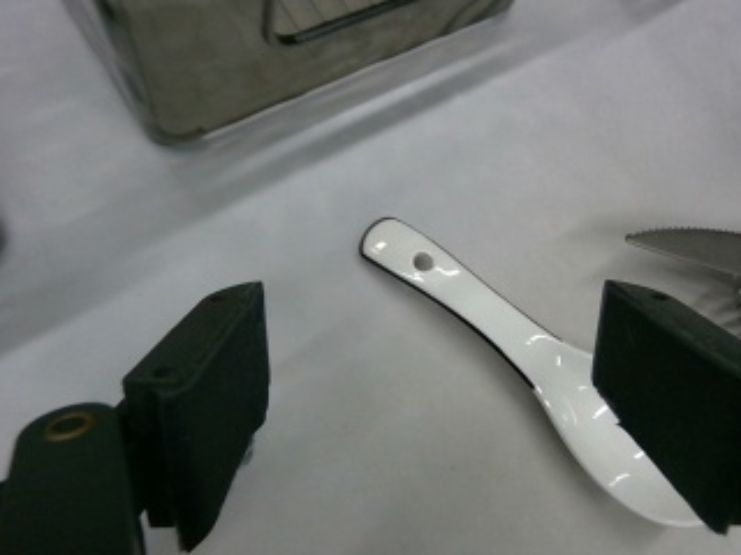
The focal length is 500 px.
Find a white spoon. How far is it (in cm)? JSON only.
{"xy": [552, 364], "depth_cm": 16.2}
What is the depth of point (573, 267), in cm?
18.1
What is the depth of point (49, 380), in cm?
12.9
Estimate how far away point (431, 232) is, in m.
0.169
